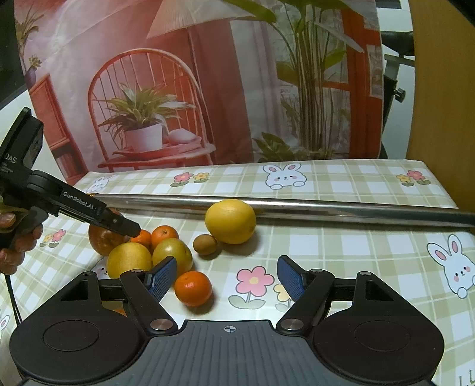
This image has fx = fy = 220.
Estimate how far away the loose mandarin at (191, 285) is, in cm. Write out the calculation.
True size ≈ 3.7 cm
Endpoints: (183, 273), (203, 304)
Size in pixels = sqrt((203 - 183)^2 + (304 - 273)^2) = 37 px
Depth = focal length * true size / size in pixels = 220 * 3.7 / 37 = 22.0 cm
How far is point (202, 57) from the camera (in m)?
0.47
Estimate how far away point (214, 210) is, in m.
0.26
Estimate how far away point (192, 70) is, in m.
0.49
